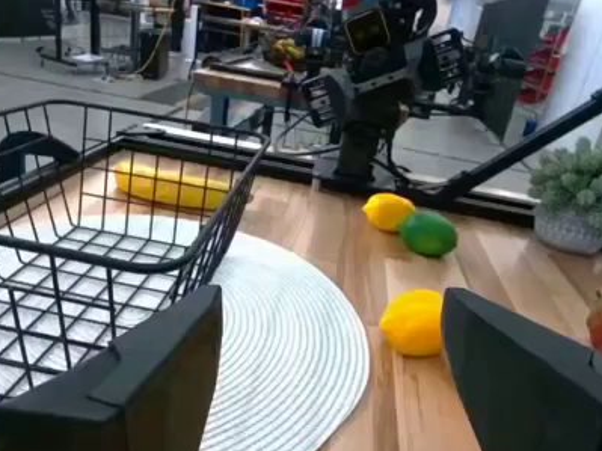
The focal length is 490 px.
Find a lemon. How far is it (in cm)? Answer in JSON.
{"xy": [387, 208], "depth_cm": 60.7}
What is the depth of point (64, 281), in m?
0.402
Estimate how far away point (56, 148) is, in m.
0.607
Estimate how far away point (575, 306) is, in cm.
50.9
